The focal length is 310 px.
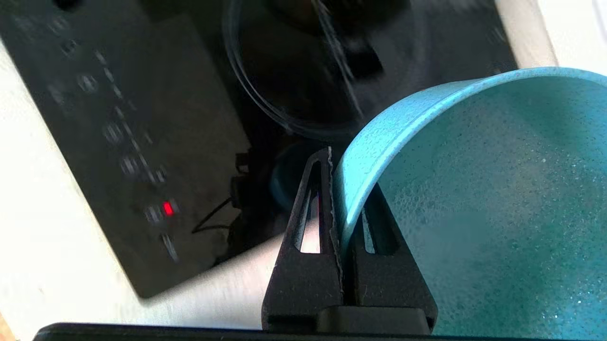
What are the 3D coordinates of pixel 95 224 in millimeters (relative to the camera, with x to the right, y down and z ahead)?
(-172, 41, 252)

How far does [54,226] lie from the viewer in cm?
24.8

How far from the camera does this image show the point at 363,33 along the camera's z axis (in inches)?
12.22

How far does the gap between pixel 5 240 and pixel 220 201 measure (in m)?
0.169

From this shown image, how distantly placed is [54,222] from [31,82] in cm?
11.3

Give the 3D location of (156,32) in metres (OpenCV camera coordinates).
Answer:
(-0.130, -0.125, 0.268)

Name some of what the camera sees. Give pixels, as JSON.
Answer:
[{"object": "teal bowl", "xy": [474, 199]}]

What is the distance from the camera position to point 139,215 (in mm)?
259

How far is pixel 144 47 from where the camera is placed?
263mm

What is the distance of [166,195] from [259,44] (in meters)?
0.161

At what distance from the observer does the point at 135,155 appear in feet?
0.849

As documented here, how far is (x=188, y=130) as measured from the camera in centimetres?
27.1

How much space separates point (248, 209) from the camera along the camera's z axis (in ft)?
0.932

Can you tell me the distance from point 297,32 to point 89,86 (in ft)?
0.619

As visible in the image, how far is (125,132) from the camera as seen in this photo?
25.7 centimetres
